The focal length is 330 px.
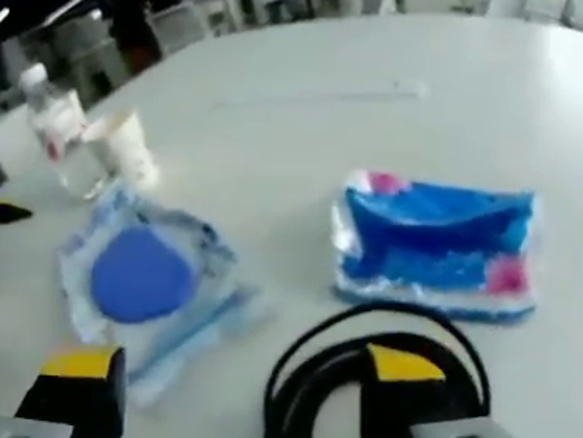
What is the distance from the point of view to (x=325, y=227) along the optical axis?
24.6cm

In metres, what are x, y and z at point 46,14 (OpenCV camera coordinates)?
(-3.370, -2.951, 3.065)

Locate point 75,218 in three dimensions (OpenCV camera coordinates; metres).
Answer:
(-0.248, 0.001, 0.325)

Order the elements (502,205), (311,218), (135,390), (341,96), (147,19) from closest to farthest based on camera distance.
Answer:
(135,390) → (502,205) → (311,218) → (341,96) → (147,19)

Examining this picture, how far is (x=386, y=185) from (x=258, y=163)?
0.139 meters

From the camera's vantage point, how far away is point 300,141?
13.53 inches

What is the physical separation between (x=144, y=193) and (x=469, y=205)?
312mm

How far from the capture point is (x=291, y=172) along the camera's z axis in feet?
1.001

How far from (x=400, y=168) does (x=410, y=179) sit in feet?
0.057

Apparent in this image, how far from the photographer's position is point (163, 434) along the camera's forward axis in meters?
0.145

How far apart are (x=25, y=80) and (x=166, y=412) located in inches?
13.82

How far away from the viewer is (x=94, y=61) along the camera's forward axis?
138.85 inches

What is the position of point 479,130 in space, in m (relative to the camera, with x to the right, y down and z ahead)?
(0.202, -0.089, 0.301)

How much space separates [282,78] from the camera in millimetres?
510

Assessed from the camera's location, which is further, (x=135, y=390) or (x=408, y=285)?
(x=408, y=285)

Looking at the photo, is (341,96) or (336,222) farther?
(341,96)

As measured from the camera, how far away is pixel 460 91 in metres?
0.371

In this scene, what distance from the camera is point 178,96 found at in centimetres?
56.5

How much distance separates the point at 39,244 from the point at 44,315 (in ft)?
0.410

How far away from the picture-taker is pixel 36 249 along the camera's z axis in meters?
0.295

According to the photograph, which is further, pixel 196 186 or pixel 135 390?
pixel 196 186

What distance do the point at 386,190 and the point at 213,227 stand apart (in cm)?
14.1

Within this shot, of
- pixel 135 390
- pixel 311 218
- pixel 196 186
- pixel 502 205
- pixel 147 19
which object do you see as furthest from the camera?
pixel 147 19
